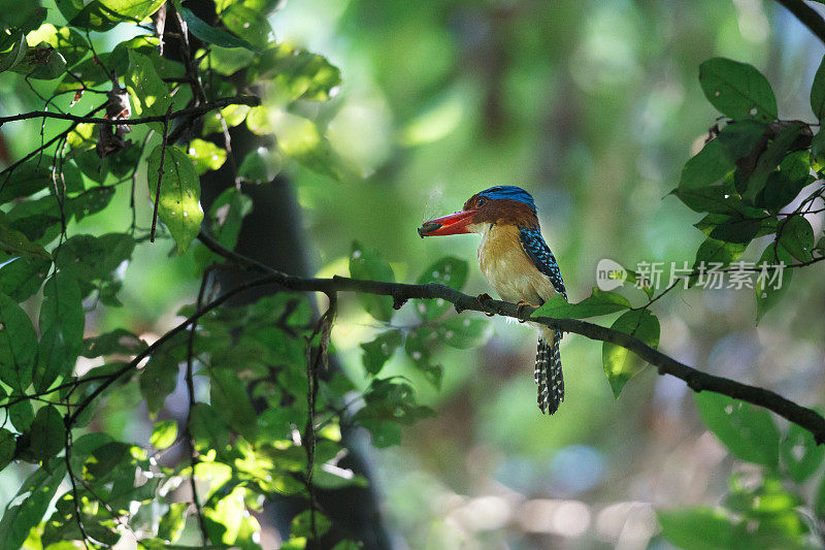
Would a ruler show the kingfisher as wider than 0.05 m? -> yes
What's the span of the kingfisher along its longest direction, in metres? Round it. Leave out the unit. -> 0.18
